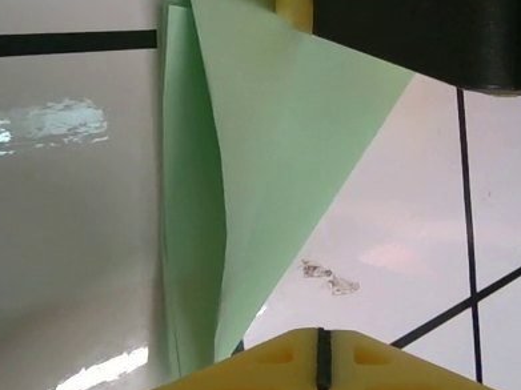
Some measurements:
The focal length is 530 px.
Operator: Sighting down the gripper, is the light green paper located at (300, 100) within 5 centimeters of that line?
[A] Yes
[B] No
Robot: A
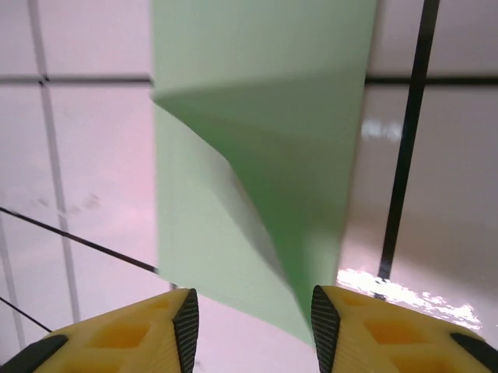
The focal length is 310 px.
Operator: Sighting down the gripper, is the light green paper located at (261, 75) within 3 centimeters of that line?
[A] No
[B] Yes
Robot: A
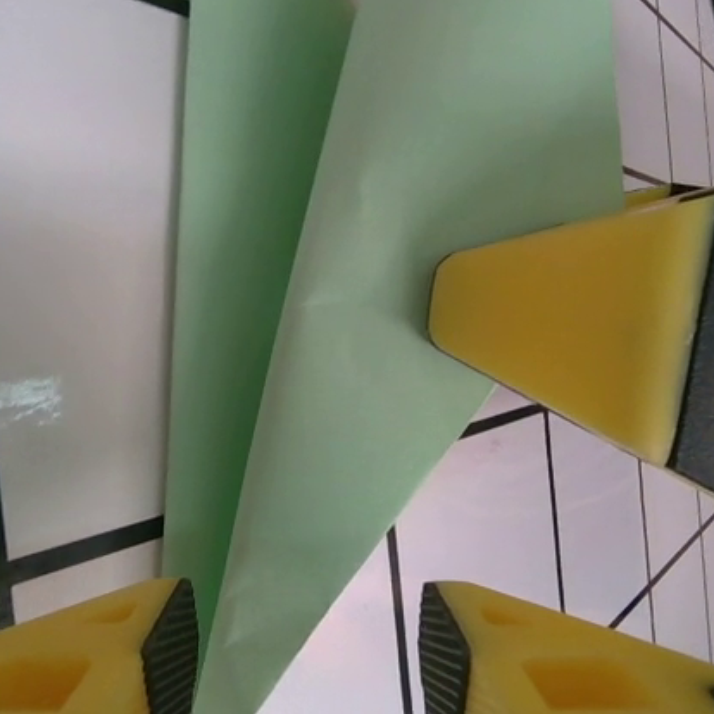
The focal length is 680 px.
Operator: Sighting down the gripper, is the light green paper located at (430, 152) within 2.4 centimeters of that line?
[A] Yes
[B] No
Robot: B
